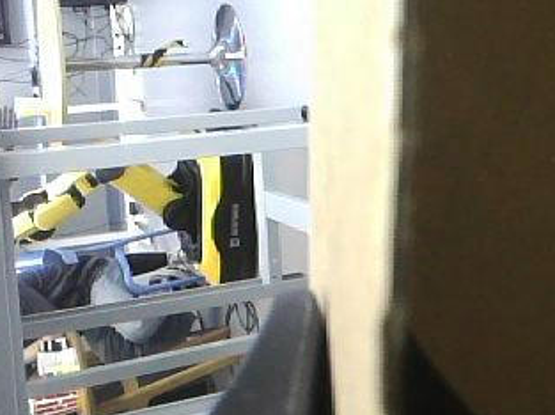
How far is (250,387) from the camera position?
92 mm

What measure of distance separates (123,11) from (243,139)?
325.7 cm

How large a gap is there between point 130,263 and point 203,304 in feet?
3.023

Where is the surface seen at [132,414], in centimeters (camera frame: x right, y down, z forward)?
(-27.3, 38.8, 173.5)

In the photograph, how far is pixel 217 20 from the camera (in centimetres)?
328.9

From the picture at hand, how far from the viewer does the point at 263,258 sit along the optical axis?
2.737 m

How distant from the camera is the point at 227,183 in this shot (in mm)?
3058

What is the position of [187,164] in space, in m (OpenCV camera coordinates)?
(-0.352, -0.171, 3.444)

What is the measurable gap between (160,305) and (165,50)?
119.7 cm

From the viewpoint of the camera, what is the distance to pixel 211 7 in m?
3.336

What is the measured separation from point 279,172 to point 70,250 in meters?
1.332

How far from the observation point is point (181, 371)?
2804mm

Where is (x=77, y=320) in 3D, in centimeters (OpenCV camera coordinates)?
(-57.0, 31.8, 259.7)

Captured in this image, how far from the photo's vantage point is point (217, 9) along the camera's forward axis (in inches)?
129.58

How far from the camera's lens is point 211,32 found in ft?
11.047

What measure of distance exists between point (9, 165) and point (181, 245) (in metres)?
1.951

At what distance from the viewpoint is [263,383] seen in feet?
0.305
